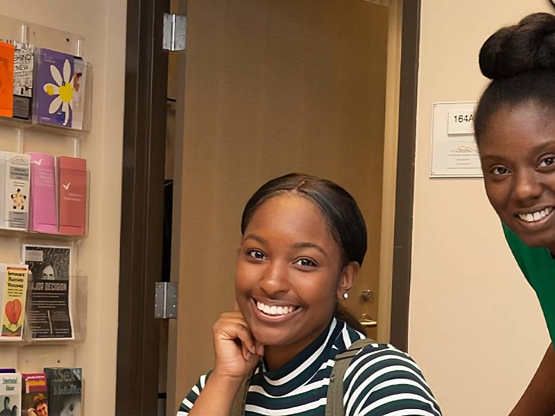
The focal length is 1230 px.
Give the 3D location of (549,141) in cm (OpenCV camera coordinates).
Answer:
(32, -8, 142)

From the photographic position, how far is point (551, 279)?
1622 mm

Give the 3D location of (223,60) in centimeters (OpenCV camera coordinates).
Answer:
(-16, -45, 381)

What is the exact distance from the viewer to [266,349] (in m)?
1.42

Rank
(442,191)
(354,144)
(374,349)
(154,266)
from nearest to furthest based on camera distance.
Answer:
1. (374,349)
2. (442,191)
3. (154,266)
4. (354,144)

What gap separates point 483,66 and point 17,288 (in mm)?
1956

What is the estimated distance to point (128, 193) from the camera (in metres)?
3.50

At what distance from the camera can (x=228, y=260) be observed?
3.96m

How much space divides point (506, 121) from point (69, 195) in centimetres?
207

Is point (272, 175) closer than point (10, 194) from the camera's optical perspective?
No

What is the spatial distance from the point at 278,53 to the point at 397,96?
413 millimetres

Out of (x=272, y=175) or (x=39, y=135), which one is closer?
(x=39, y=135)

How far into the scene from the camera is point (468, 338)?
296cm

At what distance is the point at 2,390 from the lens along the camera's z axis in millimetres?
3210

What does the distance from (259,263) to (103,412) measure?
2.25m

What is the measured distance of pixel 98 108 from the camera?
3445 mm

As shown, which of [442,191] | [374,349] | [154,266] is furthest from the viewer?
[154,266]

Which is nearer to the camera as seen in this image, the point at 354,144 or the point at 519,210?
the point at 519,210

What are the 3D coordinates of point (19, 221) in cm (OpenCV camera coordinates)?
(-66, 3, 320)

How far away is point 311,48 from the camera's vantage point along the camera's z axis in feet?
13.6

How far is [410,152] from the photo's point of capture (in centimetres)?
306

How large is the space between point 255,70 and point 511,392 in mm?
1528

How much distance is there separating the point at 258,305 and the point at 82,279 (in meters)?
2.11
